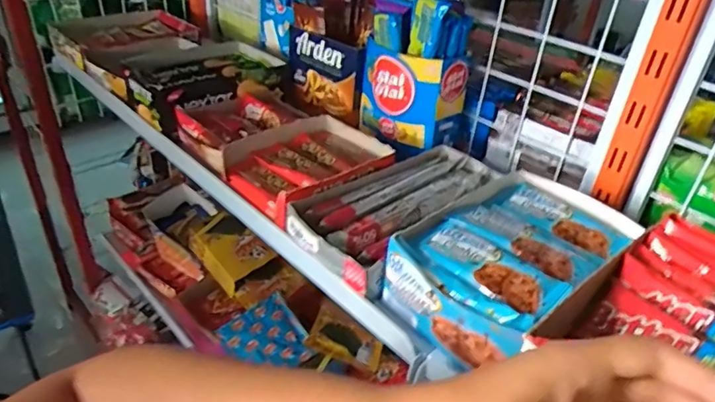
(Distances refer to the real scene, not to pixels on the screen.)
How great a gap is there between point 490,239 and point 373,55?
31.2 centimetres

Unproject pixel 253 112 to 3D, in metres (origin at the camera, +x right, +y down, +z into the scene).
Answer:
(-0.139, -0.118, 0.699)

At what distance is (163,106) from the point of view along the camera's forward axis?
663 millimetres

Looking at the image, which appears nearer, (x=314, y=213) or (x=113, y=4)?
(x=314, y=213)

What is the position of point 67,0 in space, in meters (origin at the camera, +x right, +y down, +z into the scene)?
(-0.516, -0.357, 0.935)

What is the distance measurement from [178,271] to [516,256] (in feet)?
2.45

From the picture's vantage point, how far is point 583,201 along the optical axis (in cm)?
51.8

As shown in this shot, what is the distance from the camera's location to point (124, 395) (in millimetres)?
302

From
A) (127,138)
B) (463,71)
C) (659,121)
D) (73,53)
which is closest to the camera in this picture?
(659,121)

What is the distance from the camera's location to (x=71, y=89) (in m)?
0.99

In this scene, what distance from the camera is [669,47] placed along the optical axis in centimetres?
46.3

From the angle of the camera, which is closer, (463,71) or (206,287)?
(463,71)

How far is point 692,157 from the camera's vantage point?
0.52 meters

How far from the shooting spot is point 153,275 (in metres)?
1.02

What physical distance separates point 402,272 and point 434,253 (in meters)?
0.03

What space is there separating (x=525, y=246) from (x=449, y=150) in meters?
0.23

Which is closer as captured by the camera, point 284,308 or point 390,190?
point 390,190

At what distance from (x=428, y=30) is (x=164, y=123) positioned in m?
0.36

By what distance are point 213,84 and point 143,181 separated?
0.80 m

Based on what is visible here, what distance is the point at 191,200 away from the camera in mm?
1027

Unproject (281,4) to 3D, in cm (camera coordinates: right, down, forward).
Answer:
(-11.2, -29.0, 77.5)

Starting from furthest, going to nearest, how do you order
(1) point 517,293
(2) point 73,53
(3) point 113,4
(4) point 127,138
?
(4) point 127,138, (3) point 113,4, (2) point 73,53, (1) point 517,293

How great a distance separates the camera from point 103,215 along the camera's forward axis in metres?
1.18
